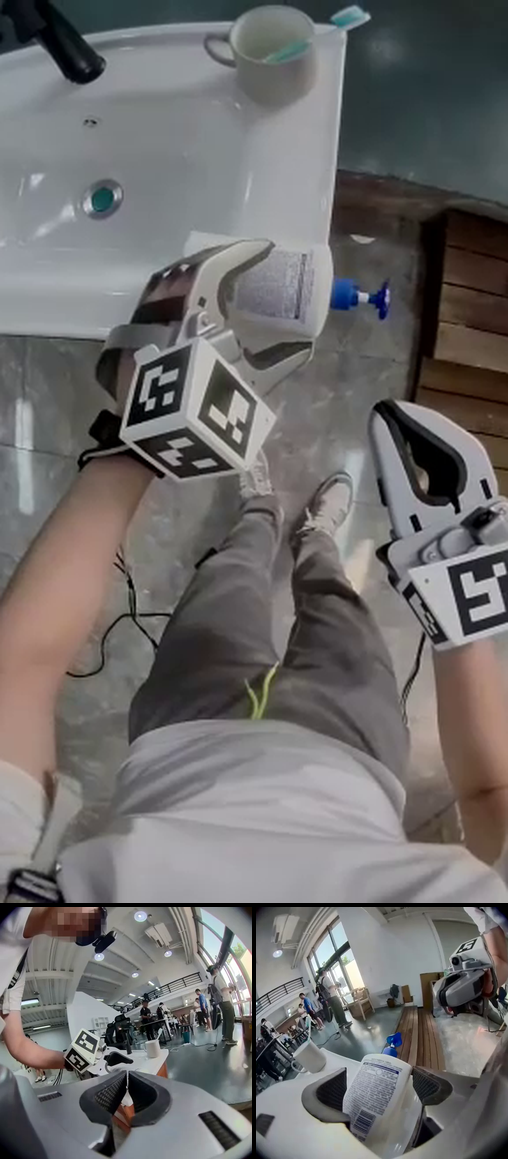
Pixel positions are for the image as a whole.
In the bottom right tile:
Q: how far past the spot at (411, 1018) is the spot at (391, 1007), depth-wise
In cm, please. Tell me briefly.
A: The spot at (391, 1007) is farther by 75cm.
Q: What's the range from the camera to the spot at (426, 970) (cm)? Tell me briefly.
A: I'd estimate 136cm.
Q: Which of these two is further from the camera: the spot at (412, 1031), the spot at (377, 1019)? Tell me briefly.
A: The more distant is the spot at (377, 1019).
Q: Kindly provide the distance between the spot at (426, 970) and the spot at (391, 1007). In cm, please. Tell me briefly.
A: It comes to 143cm.
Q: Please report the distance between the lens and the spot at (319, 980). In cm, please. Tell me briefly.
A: Roughly 109cm from the viewpoint.
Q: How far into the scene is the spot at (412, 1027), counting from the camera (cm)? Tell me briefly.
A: Approximately 117cm.
